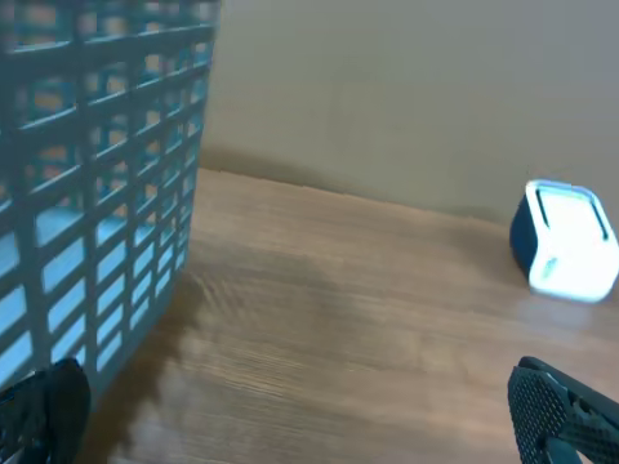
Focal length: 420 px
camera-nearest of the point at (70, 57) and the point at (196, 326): The point at (70, 57).
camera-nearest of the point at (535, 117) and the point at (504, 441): The point at (504, 441).
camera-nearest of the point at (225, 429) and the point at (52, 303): The point at (52, 303).
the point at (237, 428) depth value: 10.9in.
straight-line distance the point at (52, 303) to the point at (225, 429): 6.0in.
